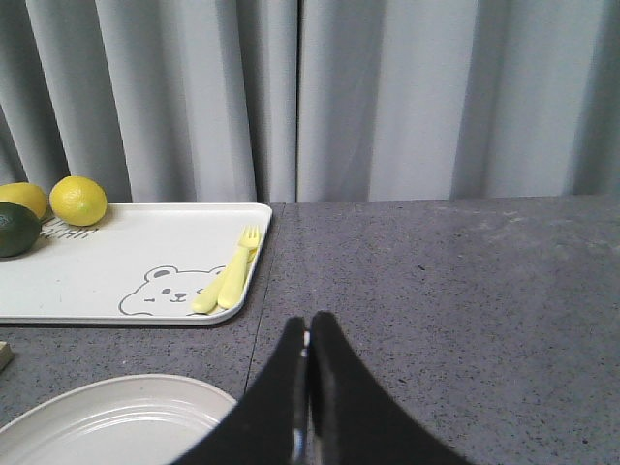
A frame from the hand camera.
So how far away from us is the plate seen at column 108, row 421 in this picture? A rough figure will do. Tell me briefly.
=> Looks like 348 millimetres.
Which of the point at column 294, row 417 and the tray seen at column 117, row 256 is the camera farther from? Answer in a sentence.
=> That would be the tray seen at column 117, row 256.
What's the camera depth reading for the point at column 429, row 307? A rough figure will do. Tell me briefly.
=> 469 millimetres or so.
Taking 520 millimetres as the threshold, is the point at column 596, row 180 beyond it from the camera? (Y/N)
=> Y.
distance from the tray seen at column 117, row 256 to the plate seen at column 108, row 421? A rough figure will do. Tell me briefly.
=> approx 264 millimetres
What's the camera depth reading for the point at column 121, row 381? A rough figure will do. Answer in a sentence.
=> I'd estimate 358 millimetres.
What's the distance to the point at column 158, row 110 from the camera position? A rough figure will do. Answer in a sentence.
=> The point at column 158, row 110 sits about 689 millimetres away.
